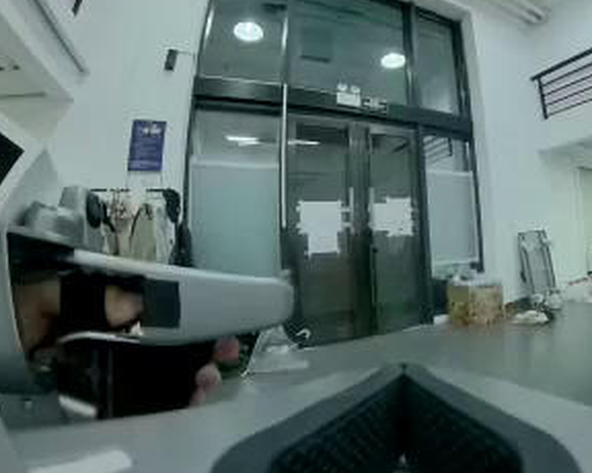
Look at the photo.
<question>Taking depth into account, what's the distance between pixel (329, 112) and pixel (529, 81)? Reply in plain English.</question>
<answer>Just about 3.37 m.</answer>
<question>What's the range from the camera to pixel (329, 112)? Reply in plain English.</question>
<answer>Estimated at 3.32 m.</answer>
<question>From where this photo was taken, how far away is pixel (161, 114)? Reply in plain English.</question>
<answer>Depth: 2.74 m.</answer>
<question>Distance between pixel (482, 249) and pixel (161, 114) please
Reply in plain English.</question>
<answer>I get 3.95 m.</answer>
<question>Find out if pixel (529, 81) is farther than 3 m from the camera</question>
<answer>Yep</answer>
